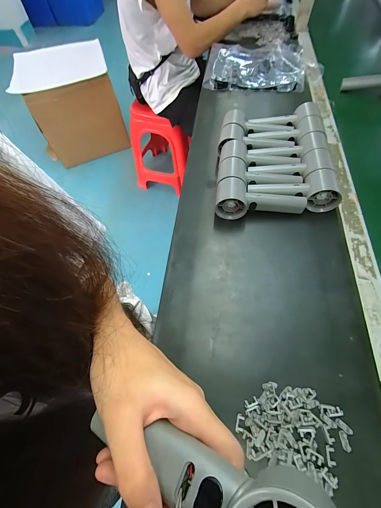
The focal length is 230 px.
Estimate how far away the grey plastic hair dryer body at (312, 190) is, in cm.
42.7
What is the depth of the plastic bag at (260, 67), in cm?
71.8
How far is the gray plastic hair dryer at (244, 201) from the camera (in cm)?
42.3
